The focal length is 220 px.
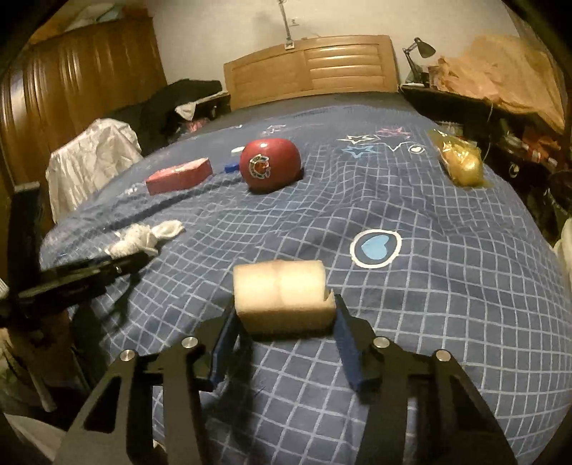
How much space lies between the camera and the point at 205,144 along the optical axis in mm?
714

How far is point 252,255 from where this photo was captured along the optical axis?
164 mm

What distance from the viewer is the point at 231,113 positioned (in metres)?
1.65

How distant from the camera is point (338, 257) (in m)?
0.14

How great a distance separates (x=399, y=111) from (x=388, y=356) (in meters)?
0.83

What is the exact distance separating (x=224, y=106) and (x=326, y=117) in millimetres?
1570

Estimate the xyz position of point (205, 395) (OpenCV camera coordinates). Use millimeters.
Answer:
(-42, 80, 89)

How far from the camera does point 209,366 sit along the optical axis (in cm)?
6.5

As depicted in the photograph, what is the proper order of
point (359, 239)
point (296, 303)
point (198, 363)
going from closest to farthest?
point (198, 363) < point (296, 303) < point (359, 239)

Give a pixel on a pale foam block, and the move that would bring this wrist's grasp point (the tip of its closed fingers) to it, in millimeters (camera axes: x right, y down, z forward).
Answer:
(281,295), offset (-3, -12, -28)

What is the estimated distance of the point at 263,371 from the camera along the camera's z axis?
0.313 ft

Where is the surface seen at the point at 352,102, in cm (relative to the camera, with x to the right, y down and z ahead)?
(36.1, -75.7, 96.8)

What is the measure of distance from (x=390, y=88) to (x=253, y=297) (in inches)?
73.53

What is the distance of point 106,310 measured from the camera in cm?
14.8

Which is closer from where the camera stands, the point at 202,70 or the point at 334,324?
the point at 334,324

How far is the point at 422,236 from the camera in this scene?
12.5 centimetres

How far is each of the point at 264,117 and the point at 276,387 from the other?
119.8 centimetres

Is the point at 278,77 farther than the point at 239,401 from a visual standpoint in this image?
Yes
